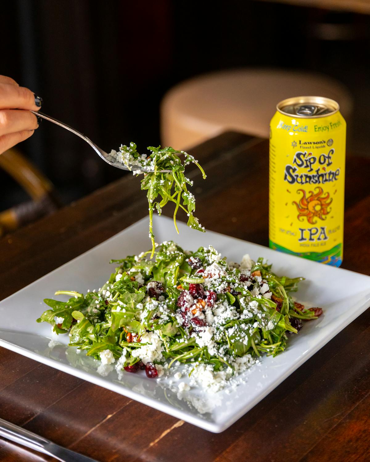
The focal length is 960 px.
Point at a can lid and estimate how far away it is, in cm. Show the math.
Pixel: (308, 107)
Endpoints: (276, 107), (338, 107)
Apparent size = 338 - 276 = 62 px
Actual size: about 5.5 cm
Depth = focal length * actual size / apparent size = 960 * 5.5 / 62 = 85.2 cm
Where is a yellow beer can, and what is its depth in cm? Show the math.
Pixel: (307, 179)
Endpoints: (306, 96), (309, 258)
Apparent size = sqrt((309 - 306)^2 + (258 - 96)^2) = 162 px
Actual size: about 14.2 cm
Depth = focal length * actual size / apparent size = 960 * 14.2 / 162 = 84.1 cm
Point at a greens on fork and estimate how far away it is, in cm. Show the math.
Pixel: (163, 181)
Endpoints: (132, 142), (202, 231)
Apparent size = sqrt((202 - 132)^2 + (231 - 142)^2) = 113 px
Actual size: about 9.3 cm
Depth = focal length * actual size / apparent size = 960 * 9.3 / 113 = 79.0 cm
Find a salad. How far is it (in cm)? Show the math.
Pixel: (182, 315)
Endpoints: (37, 319), (321, 310)
Apparent size = sqrt((321 - 37)^2 + (319 - 310)^2) = 284 px
Actual size: about 22.0 cm
Depth = focal length * actual size / apparent size = 960 * 22.0 / 284 = 74.4 cm
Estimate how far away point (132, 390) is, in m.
0.69
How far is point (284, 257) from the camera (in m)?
0.86
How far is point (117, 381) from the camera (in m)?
0.71
